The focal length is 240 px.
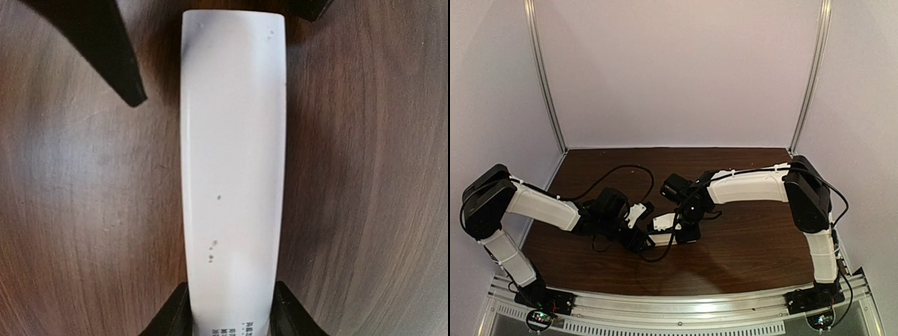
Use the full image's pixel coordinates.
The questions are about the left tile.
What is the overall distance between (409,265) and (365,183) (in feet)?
0.250

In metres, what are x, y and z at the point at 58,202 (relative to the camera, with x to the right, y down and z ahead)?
(-0.074, 0.016, 0.085)

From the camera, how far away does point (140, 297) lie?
0.315 feet

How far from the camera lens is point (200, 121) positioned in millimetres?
61

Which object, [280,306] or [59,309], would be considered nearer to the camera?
[280,306]

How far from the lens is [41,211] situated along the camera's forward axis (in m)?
0.085

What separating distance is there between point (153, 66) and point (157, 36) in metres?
0.012

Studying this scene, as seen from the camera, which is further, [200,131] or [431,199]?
[431,199]

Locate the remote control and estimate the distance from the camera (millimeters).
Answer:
(234, 175), 64 millimeters

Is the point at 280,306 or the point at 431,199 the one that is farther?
the point at 431,199

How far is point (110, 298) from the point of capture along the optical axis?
9.5 centimetres

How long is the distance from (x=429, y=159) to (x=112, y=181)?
0.512ft

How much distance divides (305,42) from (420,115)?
0.238 ft

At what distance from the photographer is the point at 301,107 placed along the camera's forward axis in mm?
87

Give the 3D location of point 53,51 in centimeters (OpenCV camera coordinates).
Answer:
(-7.4, -4.9, 7.4)

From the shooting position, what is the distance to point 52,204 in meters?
0.085

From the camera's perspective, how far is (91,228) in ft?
0.290

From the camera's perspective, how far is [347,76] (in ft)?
0.283
